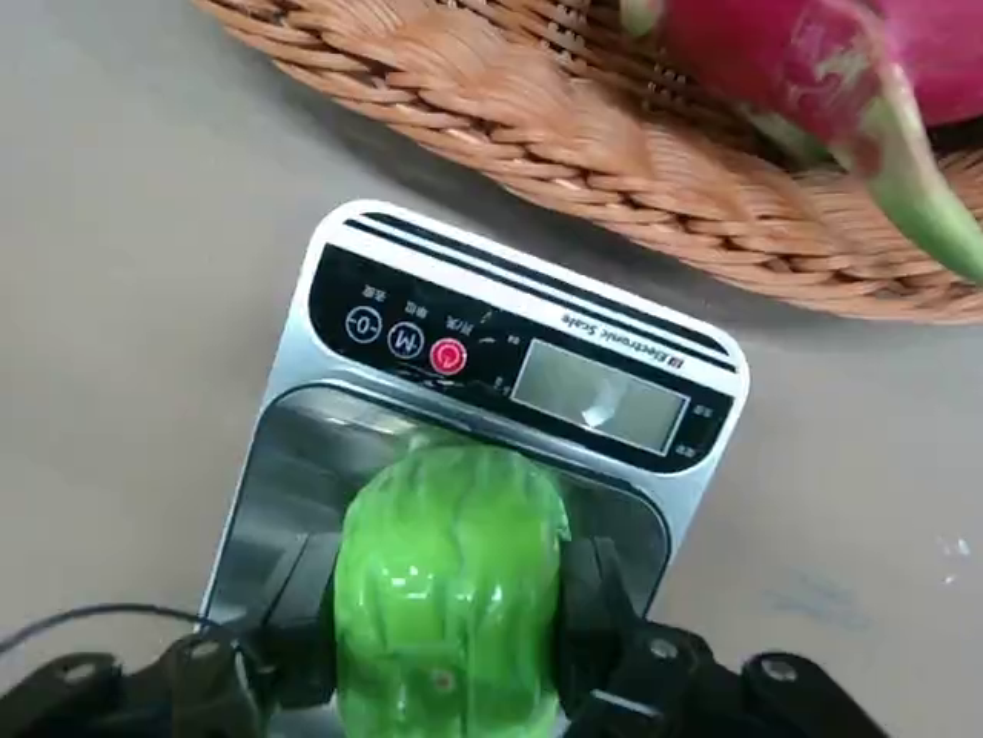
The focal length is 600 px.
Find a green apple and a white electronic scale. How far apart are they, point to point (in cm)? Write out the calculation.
Green apple: pixel (447, 577), depth ≈ 11.1 cm
White electronic scale: pixel (476, 400), depth ≈ 19.2 cm
Gap in the image plane ≈ 3.0 cm
Depth gap = 19.2 - 11.1 = 8.1 cm
Straight-line distance = √(gap in the image plane² + depth gap²) = √(3.0² + 8.1²) = 8.6 cm
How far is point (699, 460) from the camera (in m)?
0.193
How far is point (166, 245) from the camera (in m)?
0.205
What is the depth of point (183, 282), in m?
0.207
